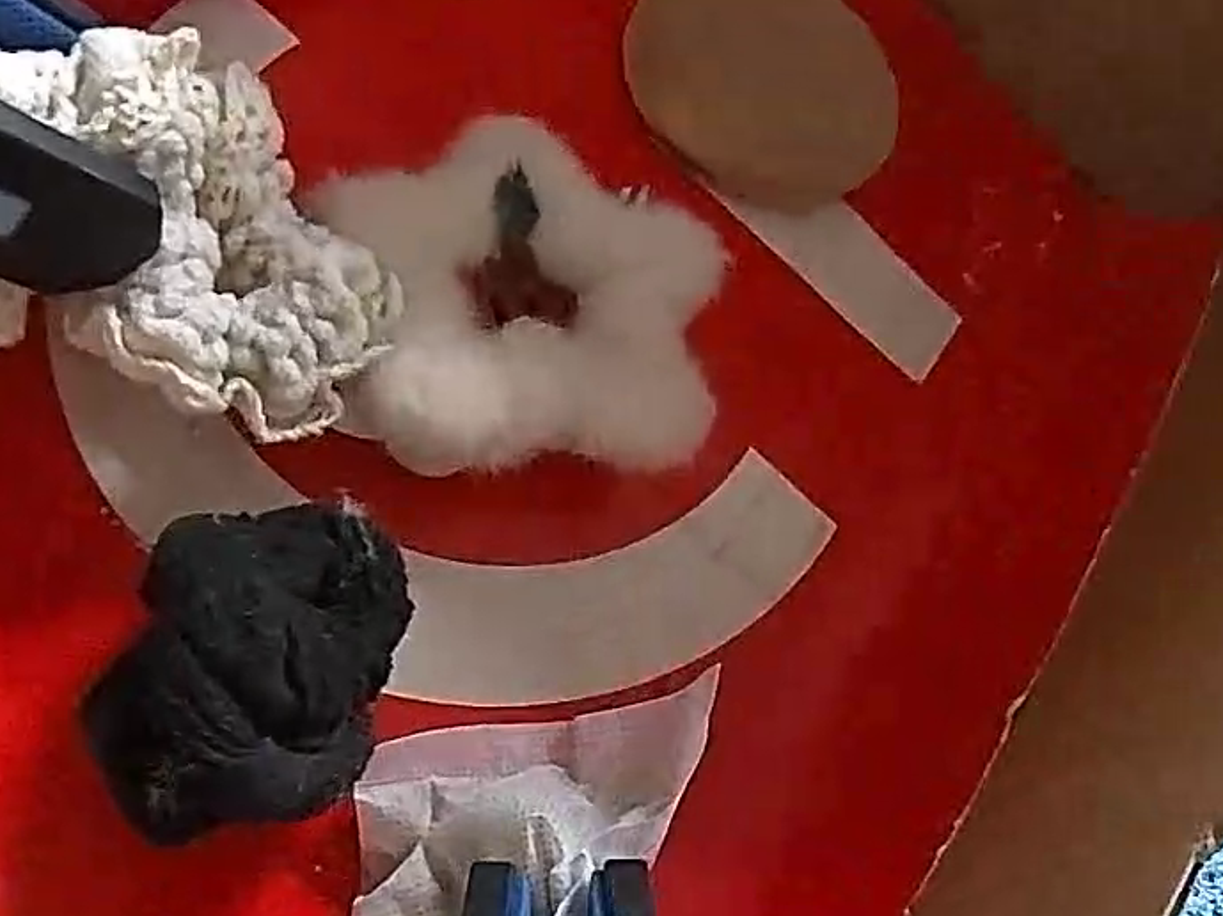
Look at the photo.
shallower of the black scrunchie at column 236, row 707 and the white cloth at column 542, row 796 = black scrunchie
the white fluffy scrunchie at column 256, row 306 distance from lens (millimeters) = 123
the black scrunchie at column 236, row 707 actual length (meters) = 0.043
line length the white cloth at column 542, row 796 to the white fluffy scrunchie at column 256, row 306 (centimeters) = 7.2
